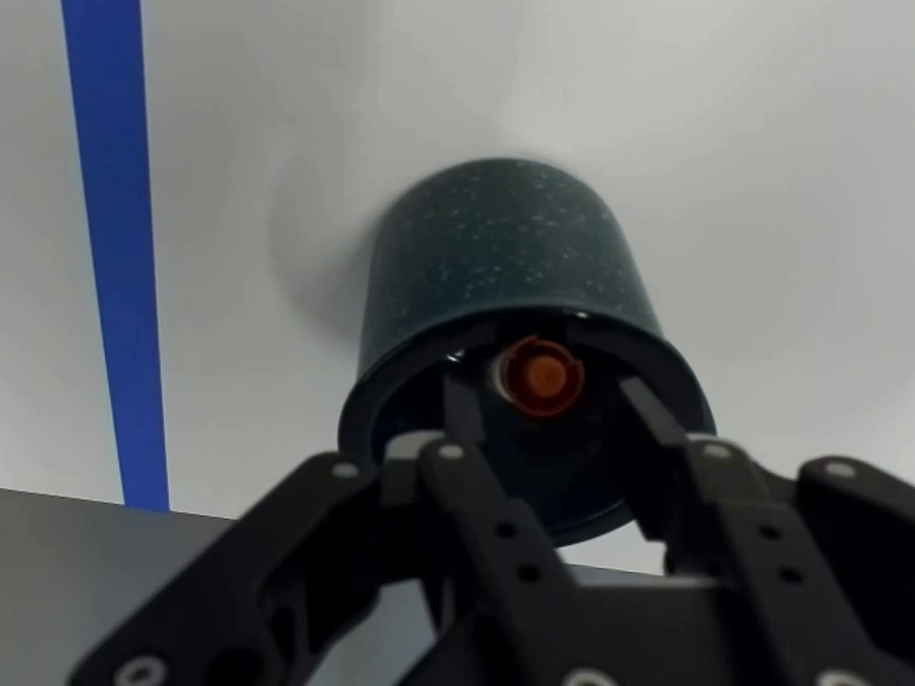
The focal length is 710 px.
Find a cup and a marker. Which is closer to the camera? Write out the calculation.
Cup: at (507, 245), depth ≈ 19.5 cm
Marker: at (543, 376), depth ≈ 16.0 cm
Depths: 16.0 < 19.5
Closer to the camera: marker
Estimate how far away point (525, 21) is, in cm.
21.0
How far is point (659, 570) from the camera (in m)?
0.40
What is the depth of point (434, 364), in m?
0.18
